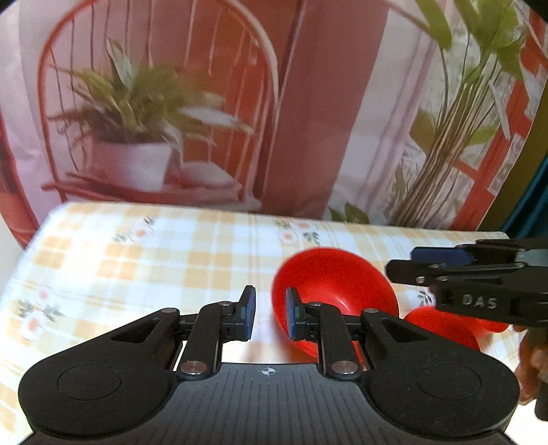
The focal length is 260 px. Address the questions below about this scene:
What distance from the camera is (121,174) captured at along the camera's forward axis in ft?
1.252

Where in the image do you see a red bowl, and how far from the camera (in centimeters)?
(337,291), 25.5 centimeters

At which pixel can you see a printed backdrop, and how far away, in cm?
(239,102), 31.6 cm

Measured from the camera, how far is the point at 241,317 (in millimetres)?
103

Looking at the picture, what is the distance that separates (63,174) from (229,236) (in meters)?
0.376

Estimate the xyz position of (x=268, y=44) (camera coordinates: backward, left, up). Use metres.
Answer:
(-0.257, 0.001, 0.233)

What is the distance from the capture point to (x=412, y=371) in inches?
2.04

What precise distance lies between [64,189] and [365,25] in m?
0.595

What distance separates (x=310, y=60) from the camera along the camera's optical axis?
27.3cm

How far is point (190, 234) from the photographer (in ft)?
1.024

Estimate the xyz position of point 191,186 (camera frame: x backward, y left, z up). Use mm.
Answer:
(-411, 128, 75)

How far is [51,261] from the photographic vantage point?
0.779 feet

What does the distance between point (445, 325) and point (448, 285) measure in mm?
125

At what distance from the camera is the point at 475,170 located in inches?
14.51

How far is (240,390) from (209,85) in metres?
0.343

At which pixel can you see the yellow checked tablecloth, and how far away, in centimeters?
(136, 259), 26.9 centimeters

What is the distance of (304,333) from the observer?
0.101 meters

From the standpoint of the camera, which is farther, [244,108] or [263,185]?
[263,185]

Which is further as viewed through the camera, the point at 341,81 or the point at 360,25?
the point at 341,81

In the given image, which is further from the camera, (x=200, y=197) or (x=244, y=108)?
(x=200, y=197)
